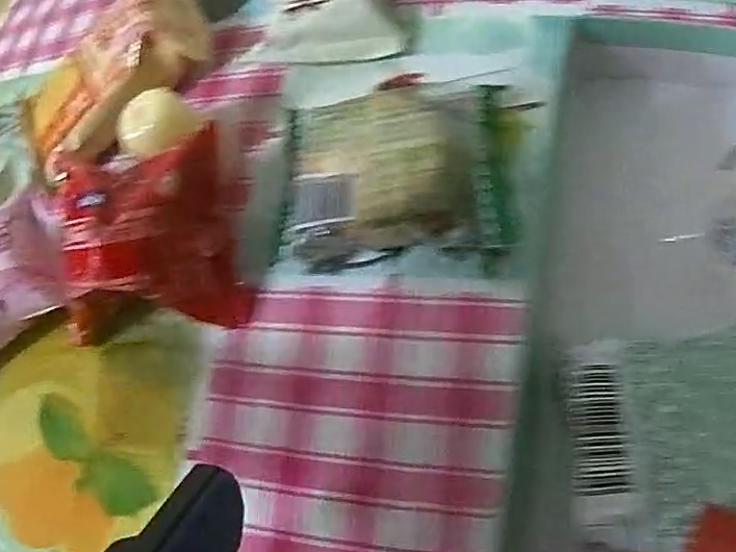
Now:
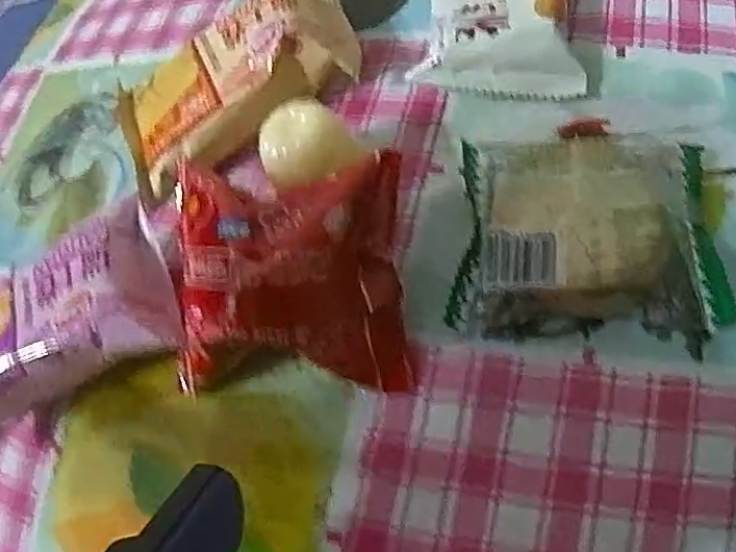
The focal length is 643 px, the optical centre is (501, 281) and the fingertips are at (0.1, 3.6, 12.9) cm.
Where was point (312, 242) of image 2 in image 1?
[149, 203]
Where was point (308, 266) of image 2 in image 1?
[148, 223]
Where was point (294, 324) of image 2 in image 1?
[139, 274]
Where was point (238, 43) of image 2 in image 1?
[110, 45]
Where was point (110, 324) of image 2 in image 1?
[14, 294]
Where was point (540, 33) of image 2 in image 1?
[355, 4]
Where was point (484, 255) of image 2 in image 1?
[298, 202]
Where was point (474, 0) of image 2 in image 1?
out of view
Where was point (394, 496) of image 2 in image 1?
[237, 417]
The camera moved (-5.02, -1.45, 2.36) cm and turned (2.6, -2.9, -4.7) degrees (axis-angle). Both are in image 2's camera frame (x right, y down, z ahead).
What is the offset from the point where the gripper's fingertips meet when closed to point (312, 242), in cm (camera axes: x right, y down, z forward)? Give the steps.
Match in image 1: (149, 203)
Lens distortion: too large to triangulate
Depth ≈ 16.2 cm
Right of the camera = (x − centre x) × depth ÷ focal length = (312 − 501) × 16.2 ÷ 643 = -4.8 cm
Down from the camera = (y − centre y) × depth ÷ focal length = (242 − 281) × 16.2 ÷ 643 = -1.0 cm
Offset = (right, down, depth) − fingertips = (-4.8, -1.0, 16.2) − (0.1, 3.6, 12.9) = (-4.9, -4.6, 3.3) cm
If I closed now, would that point be between the fingertips? no
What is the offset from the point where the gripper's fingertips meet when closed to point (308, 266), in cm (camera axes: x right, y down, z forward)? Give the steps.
Match in image 1: (148, 223)
Lens distortion: too large to triangulate
Depth ≈ 16.1 cm
Right of the camera ≈ -5.0 cm
Down from the camera ≈ -0.4 cm
Offset = (right, down, depth) − fingertips = (-5.0, -0.4, 16.1) − (0.1, 3.6, 12.9) = (-5.1, -4.0, 3.2) cm
If I closed now, would that point be between the fingertips? no
